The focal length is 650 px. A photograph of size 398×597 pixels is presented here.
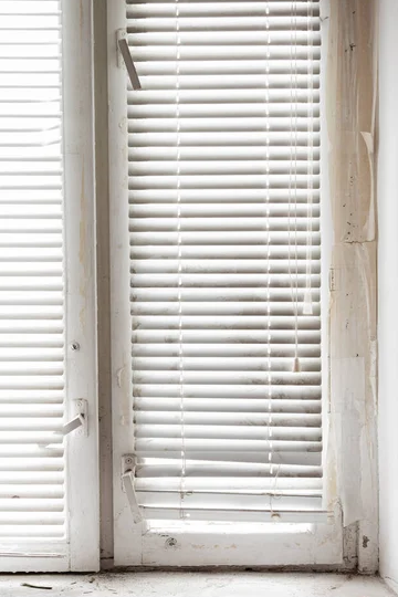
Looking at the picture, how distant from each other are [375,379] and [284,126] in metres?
0.52

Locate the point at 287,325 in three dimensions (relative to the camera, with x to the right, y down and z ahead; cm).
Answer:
(17, 5, 127)

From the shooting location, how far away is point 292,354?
4.18 ft

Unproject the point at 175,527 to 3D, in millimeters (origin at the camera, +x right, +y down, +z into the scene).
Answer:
(-47, 456, 1303)

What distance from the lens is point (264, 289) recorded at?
128 centimetres

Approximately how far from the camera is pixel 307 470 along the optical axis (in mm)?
1277

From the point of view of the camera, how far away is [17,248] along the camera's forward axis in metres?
1.27

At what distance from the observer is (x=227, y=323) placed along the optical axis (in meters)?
1.28

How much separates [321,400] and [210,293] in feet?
0.99

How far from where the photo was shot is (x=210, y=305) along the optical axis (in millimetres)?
1277

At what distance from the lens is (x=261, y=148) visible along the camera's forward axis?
126cm

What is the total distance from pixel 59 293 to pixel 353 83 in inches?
27.8

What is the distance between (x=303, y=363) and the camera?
128 centimetres

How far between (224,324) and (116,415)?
0.92ft

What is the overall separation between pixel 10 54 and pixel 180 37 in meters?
0.33

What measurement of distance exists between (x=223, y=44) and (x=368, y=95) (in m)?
0.30

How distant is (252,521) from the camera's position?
4.21 ft

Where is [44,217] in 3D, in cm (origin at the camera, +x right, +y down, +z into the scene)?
(-30, -16, 127)
